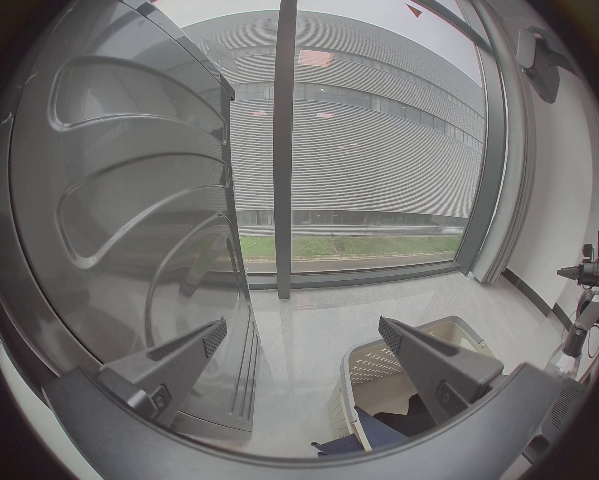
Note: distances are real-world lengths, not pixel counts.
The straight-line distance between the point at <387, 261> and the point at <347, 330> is 57.0 cm.
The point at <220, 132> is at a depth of 24.0 cm.
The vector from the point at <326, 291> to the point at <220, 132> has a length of 87.6 cm.
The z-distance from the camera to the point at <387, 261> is 100.9 cm.
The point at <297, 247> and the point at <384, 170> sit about 62.3 cm from each other.
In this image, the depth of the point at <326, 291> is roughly 90.3 cm.
